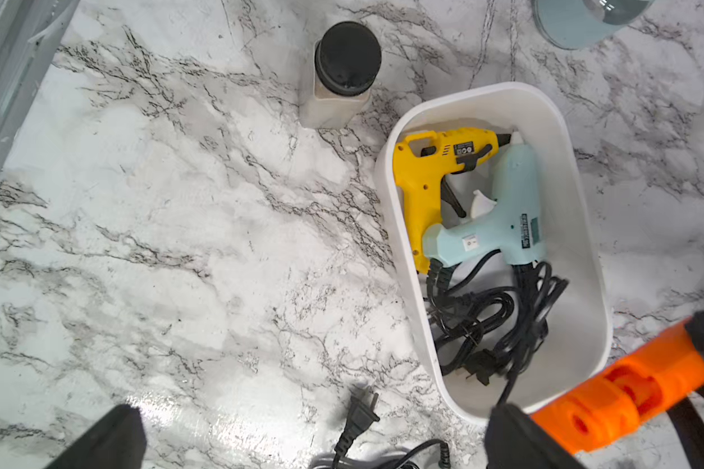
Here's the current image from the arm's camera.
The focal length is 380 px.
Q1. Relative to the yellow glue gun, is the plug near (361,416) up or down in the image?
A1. down

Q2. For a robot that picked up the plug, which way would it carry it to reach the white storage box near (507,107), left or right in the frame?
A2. right

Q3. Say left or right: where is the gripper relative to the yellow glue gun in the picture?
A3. left

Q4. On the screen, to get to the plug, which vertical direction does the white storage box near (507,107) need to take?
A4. down

